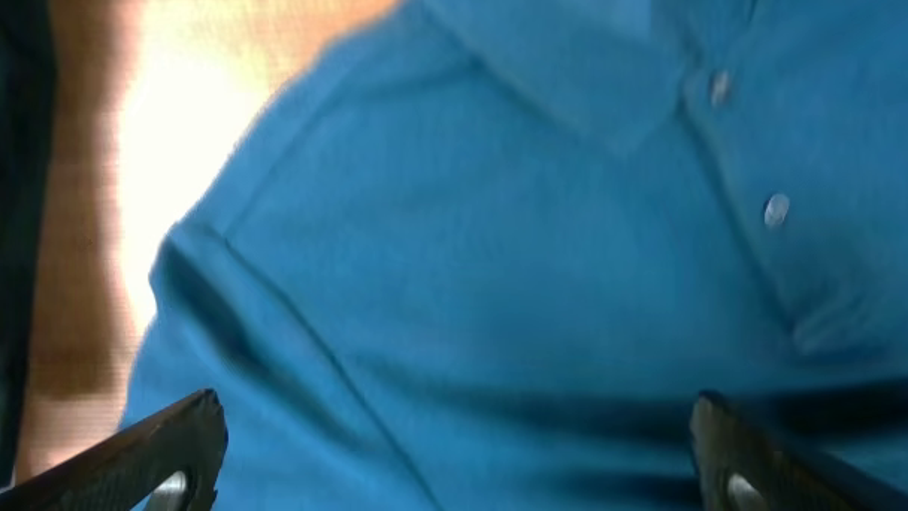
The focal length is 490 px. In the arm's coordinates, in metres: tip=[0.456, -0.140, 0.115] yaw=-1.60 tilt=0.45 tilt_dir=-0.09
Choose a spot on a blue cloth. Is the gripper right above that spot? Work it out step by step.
Blue cloth: pixel (571, 212)
Spot straight below the gripper: (449, 315)
Offset right in the image ≈ 0.055 m
Offset up in the image ≈ 0.047 m
Image right, in the arm's axes = (cos(yaw), sin(yaw)) = (cos(-1.60), sin(-1.60)) = (-0.029, -1.000)
Image up, in the arm's axes = (-sin(yaw), cos(yaw)) = (1.000, -0.029)
Move = offset right × image right + offset up × image up = 0.055 × (-0.029, -1.000) + 0.047 × (1.000, -0.029) = (0.045, -0.056) m
Goal = tip + move = (0.456, -0.140) + (0.045, -0.056) = (0.501, -0.196) m
Distance to move = √(0.045² + (-0.056)²) = 0.072 m
Lined up (within 0.02 m)? 0.072 ≥ 0.02, so no
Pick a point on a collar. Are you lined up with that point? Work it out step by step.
Collar: pixel (581, 60)
Spot straight below the gripper: (449, 315)
Offset right in the image ≈ 0.058 m
Offset up in the image ≈ 0.115 m
Image right, in the arm's axes = (cos(yaw), sin(yaw)) = (cos(-1.60), sin(-1.60)) = (-0.029, -1.000)
Image up, in the arm's axes = (-sin(yaw), cos(yaw)) = (1.000, -0.029)
Move = offset right × image right + offset up × image up = 0.058 × (-0.029, -1.000) + 0.115 × (1.000, -0.029) = (0.113, -0.061) m
Goal = tip + move = (0.456, -0.140) + (0.113, -0.061) = (0.569, -0.201) m
Distance to move = √(0.113² + (-0.061)²) = 0.128 m
Lined up (within 0.02 m)? 0.128 ≥ 0.02, so no
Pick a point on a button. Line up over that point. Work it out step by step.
Button: pixel (777, 206)
Spot straight below the gripper: (449, 315)
Offset right in the image ≈ 0.151 m
Offset up in the image ≈ 0.050 m
Image right, in the arm's axes = (cos(yaw), sin(yaw)) = (cos(-1.60), sin(-1.60)) = (-0.029, -1.000)
Image up, in the arm's axes = (-sin(yaw), cos(yaw)) = (1.000, -0.029)
Move = offset right × image right + offset up × image up = 0.151 × (-0.029, -1.000) + 0.050 × (1.000, -0.029) = (0.046, -0.152) m
Goal = tip + move = (0.456, -0.140) + (0.046, -0.152) = (0.502, -0.292) m
Distance to move = √(0.046² + (-0.152)²) = 0.159 m
Lined up to begin with (within 0.02 m)? 0.159 ≥ 0.02, so no
